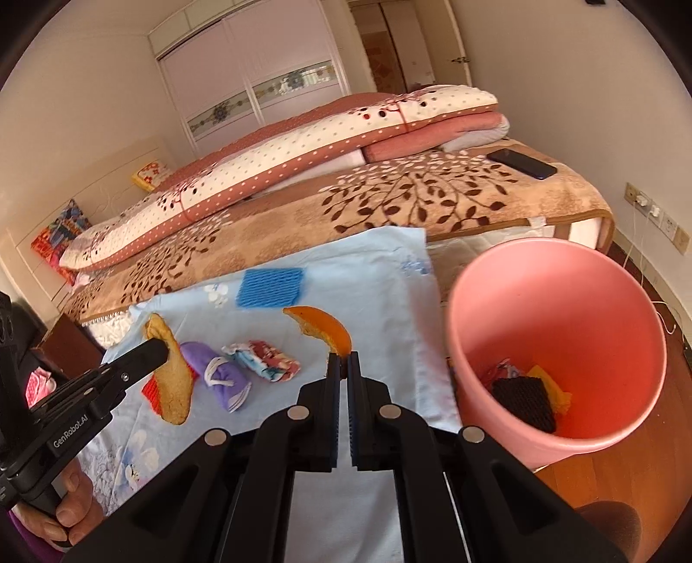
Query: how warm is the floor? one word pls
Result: Unknown
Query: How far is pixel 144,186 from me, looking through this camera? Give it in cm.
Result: 143.5
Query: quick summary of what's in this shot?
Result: A bedroom where black grippers hold items over a light blue sheet with small cloth-like things on it, next to a pink bucket and a bed with patterned bedding.
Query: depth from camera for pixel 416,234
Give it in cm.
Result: 34.0
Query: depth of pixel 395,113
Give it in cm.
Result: 46.7
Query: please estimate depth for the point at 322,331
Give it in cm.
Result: 12.9
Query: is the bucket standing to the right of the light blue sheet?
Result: Yes, it's just to the right of the sheet.
